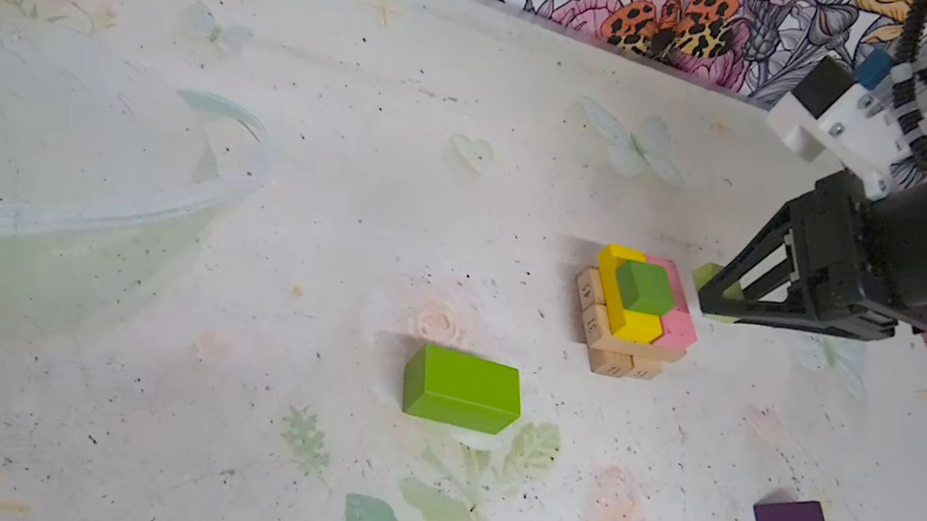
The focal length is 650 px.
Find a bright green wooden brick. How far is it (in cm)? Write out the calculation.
Location: (456, 390)
Edges: (454, 424), (471, 355)
Size in the image = √((471 − 454)² + (424 − 355)²) = 71 px
Actual size ≈ 3.7 cm
Depth = focal length × actual size ÷ size in the image = 650 × 3.7 ÷ 71 = 33.9 cm
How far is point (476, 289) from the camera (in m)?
0.433
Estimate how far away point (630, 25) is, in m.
0.669
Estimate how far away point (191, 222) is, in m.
0.365
